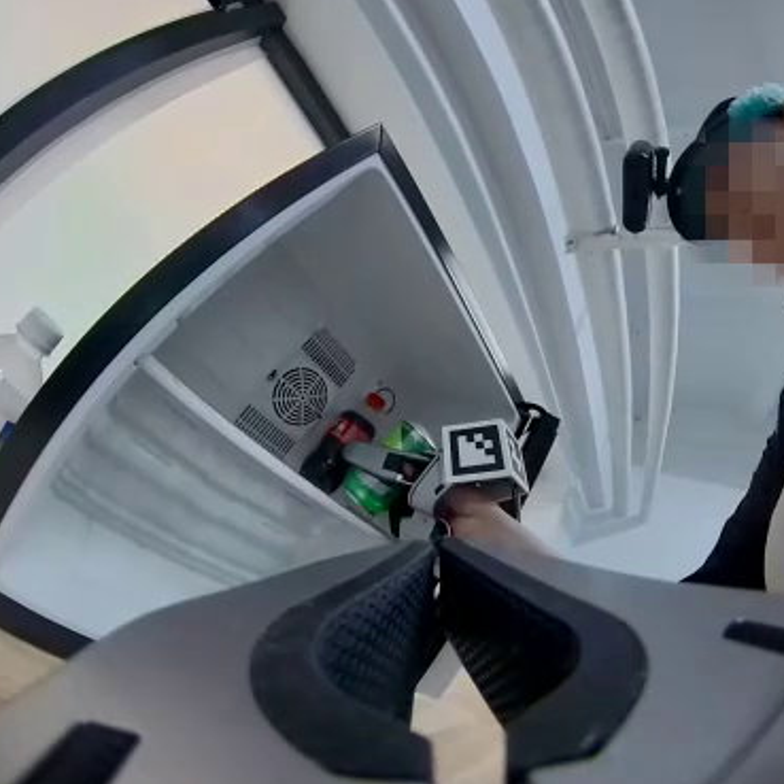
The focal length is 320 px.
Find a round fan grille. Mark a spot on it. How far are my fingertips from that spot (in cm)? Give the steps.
Where the fingertips would meet: pixel (448, 520), depth ≈ 11.0 cm
Round fan grille: pixel (300, 396), depth ≈ 41.4 cm
Ahead = object depth - fingertip depth = 41.4 - 11.0 = 30.4 cm
Right of the fingertips ≈ -17.8 cm
Down from the fingertips ≈ -2.3 cm
Distance = √(ahead² + right² + down²) = √(30.4² + (-17.8)² + (-2.3)²) = 35.3 cm
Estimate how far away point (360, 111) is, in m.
0.793
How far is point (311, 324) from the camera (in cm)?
42.7
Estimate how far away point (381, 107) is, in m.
0.748
